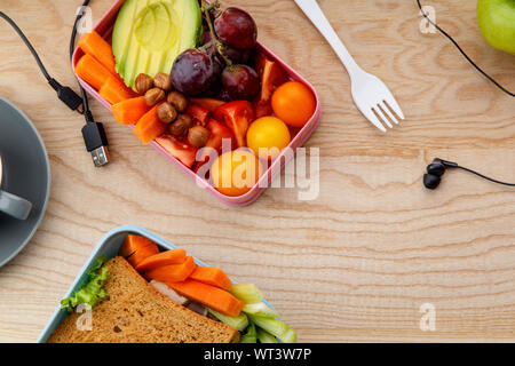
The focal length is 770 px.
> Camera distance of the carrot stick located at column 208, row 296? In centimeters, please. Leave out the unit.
51
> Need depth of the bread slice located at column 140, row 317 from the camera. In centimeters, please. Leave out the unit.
50
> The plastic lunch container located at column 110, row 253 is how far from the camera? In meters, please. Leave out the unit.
0.52
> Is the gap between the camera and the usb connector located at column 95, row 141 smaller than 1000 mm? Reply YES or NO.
YES.
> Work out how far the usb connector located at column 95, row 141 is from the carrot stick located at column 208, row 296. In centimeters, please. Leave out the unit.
16
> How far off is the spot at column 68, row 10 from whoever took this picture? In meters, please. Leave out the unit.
0.61
